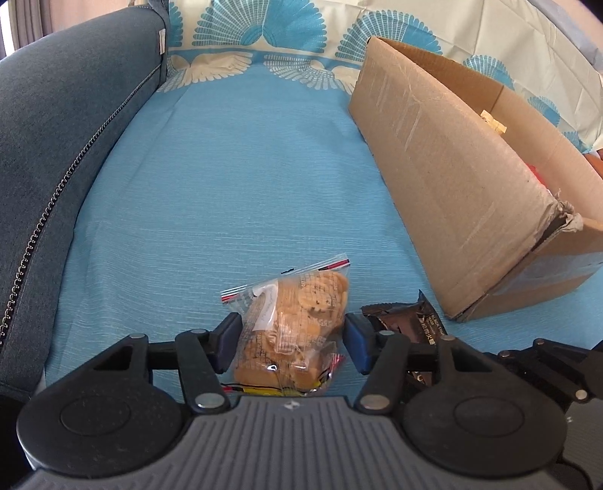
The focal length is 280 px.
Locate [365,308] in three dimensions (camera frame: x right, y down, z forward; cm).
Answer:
(4.5, 3.5, 17.0)

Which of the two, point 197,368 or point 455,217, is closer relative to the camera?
point 197,368

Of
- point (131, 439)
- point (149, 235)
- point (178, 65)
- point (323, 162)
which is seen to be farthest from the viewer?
point (178, 65)

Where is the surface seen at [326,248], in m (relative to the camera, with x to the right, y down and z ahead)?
(0.025, -0.003, 0.221)

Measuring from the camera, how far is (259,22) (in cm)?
42.3

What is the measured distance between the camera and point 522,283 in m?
0.150

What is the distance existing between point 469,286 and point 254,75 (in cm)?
50.0

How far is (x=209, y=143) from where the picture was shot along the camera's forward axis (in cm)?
29.4

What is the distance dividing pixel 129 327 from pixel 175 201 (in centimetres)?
12.1

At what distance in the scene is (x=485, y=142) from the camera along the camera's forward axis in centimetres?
14.0

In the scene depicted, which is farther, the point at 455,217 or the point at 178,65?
the point at 178,65

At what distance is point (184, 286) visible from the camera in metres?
0.186

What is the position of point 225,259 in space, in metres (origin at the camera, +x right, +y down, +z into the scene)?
(-0.051, 0.006, 0.204)

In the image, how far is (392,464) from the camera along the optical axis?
0.040m

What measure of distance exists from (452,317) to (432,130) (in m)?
0.153

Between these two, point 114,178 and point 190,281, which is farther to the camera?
point 114,178

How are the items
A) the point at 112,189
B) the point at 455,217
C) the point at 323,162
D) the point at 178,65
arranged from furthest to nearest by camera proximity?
the point at 178,65 > the point at 323,162 > the point at 112,189 > the point at 455,217

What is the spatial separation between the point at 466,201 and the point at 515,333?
13.4cm

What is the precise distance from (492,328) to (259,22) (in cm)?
62.8

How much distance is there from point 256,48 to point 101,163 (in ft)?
1.307

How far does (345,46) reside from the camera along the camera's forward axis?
0.476m

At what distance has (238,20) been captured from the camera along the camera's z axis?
1.334ft

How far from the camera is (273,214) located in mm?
238
